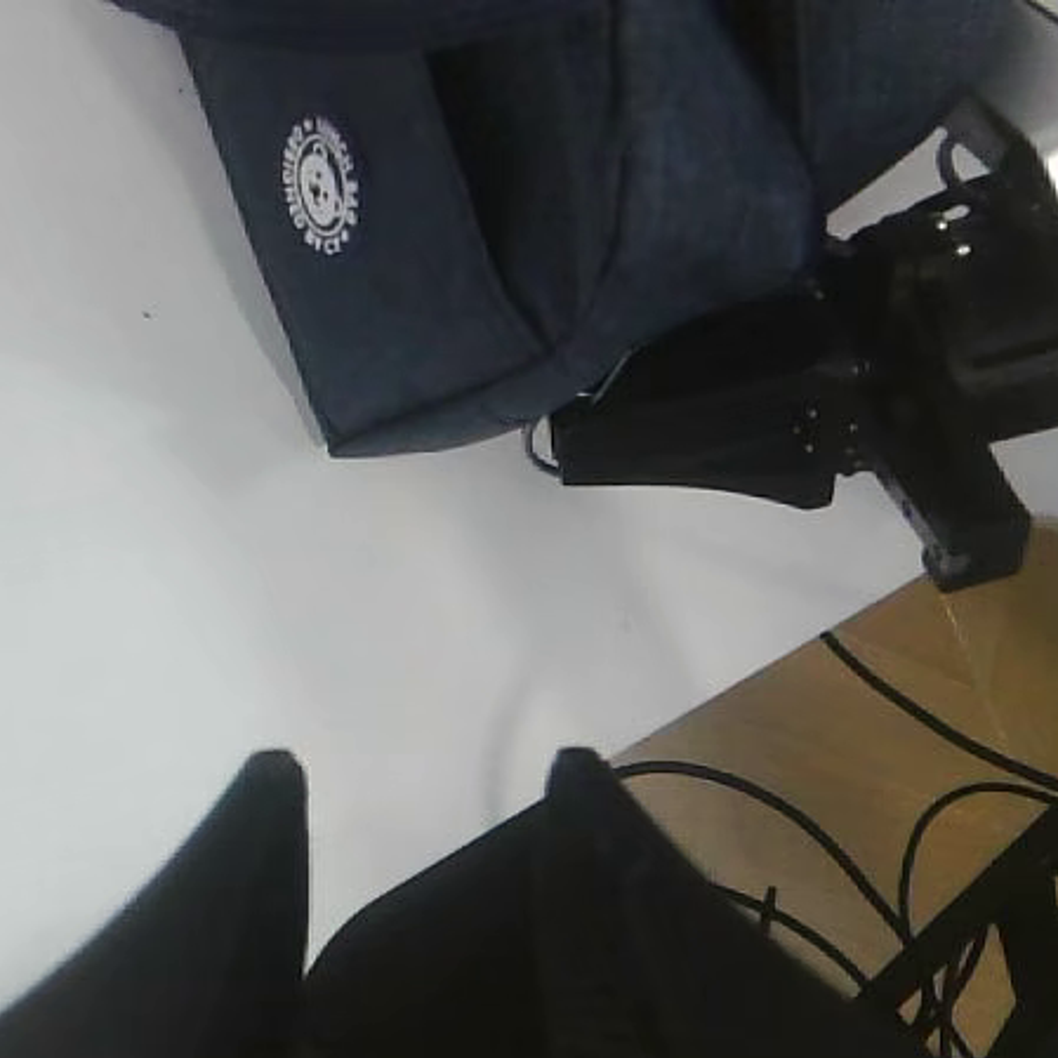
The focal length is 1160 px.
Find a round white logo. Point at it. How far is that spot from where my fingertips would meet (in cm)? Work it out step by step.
Where the fingertips would meet: pixel (427, 834), depth ≈ 12.0 cm
Round white logo: pixel (323, 187), depth ≈ 28.6 cm
Ahead = object depth - fingertip depth = 28.6 - 12.0 = 16.6 cm
Right of the fingertips ≈ -2.2 cm
Down from the fingertips ≈ -11.6 cm
Total distance = √(ahead² + right² + down²) = √(16.6² + (-2.2)² + (-11.6)²) = 20.4 cm
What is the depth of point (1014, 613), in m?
1.283
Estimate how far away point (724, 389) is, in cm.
27.9
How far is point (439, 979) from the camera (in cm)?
36.6
